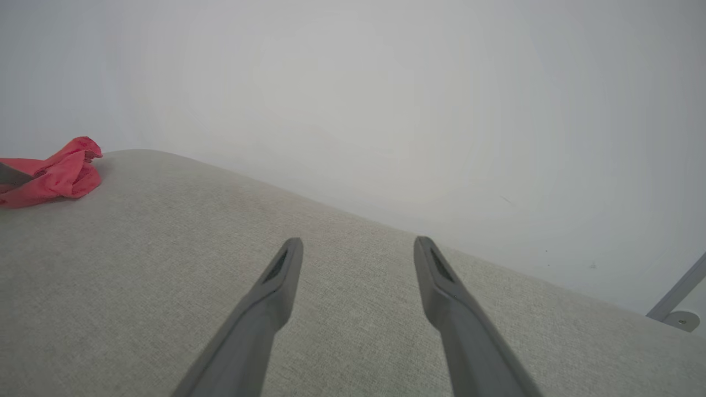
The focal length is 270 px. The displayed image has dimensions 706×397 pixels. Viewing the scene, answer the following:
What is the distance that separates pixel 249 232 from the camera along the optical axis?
325 millimetres

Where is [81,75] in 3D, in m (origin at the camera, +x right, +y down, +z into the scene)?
(-0.764, -0.347, 0.738)

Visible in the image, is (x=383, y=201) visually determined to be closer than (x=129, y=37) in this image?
Yes

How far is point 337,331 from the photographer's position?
0.22 metres

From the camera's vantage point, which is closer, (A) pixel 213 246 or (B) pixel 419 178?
(A) pixel 213 246

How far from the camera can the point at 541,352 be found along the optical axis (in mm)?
227

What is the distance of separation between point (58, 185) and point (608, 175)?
699mm

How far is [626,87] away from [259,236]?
1.487 feet

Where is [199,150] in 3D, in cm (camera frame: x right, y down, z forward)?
(-39.2, -12.2, 70.1)

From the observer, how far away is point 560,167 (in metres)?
0.36

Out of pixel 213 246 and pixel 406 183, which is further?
pixel 406 183

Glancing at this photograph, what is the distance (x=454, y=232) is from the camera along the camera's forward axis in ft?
1.54

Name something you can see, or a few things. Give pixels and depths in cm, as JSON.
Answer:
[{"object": "garment", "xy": [55, 173], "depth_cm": 33.7}, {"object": "pale wall", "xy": [386, 82], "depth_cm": 41.3}]

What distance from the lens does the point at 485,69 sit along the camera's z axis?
349 millimetres

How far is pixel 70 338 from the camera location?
199mm

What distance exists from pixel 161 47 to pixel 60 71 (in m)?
0.37

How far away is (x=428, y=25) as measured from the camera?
0.36m

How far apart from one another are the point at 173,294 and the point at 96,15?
884mm
